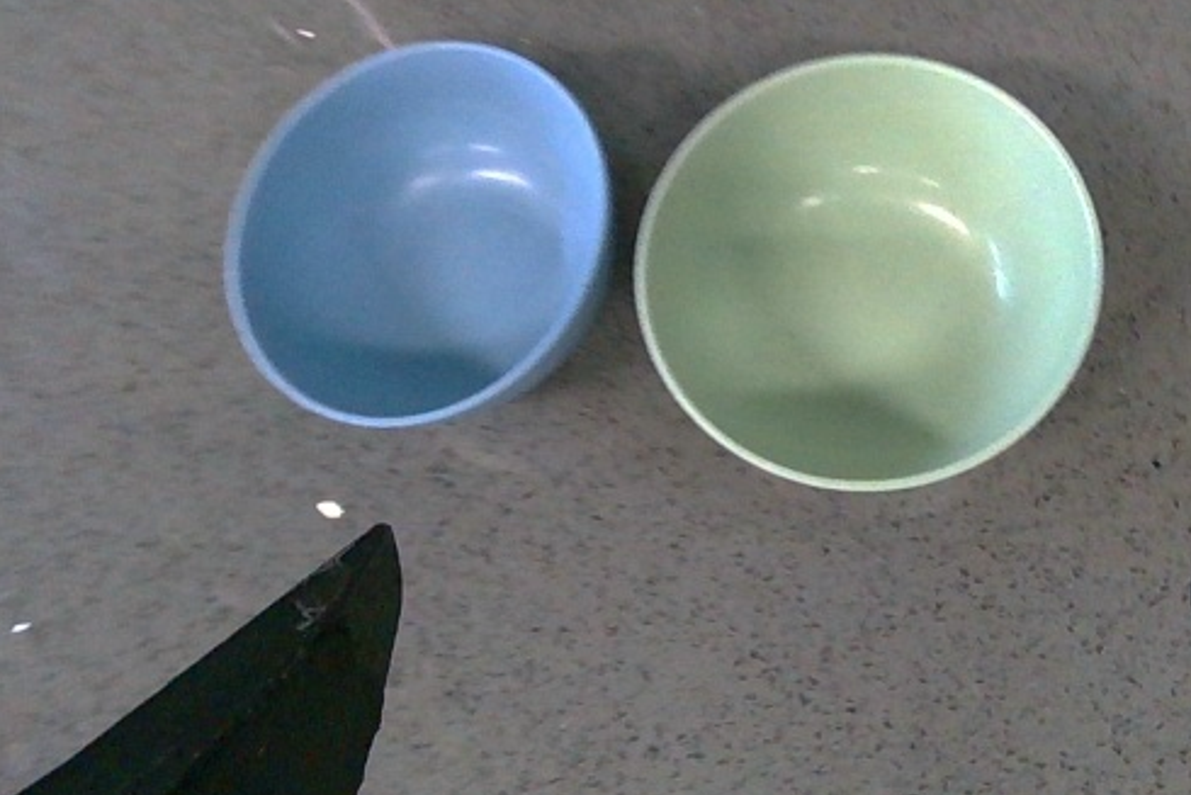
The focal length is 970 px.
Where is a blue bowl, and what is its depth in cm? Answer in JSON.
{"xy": [416, 229], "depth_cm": 36.0}
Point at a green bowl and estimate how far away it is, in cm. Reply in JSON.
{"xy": [868, 268], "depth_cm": 32.8}
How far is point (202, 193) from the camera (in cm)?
39.5
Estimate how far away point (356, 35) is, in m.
0.403
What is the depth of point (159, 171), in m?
0.402
